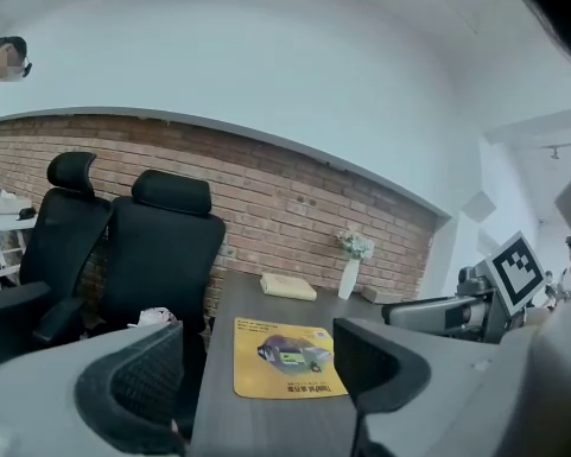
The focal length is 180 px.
Prompt: Range to the spot at <279, 77>? A rough figure will do. Tell me briefly.
Response: Around 0.73 m.

Prompt: Depth of the spot at <408, 158> minus depth of the spot at <229, 80>? A rough figure will do. Tell me briefly.
Response: The spot at <408, 158> is farther by 0.25 m.

Prompt: How far is the spot at <202, 331> from where the picture was taken? A rough figure will do. Tell me briefly.
Response: Looks like 0.73 m.

Prompt: How much distance lies between the spot at <229, 80> and the spot at <202, 331>, point to point? A rough figure will do. Tell me briefly.
Response: Roughly 1.22 m in a straight line.

Prompt: What is the distance between the spot at <279, 77> and the spot at <408, 158>, measured point to point? A rough figure will do. Tell me briefly.
Response: They're about 0.83 m apart.

Prompt: distance from camera to the spot at <367, 243>? A rough figure will do. Tell me briefly.
Response: Estimated at 0.85 m.

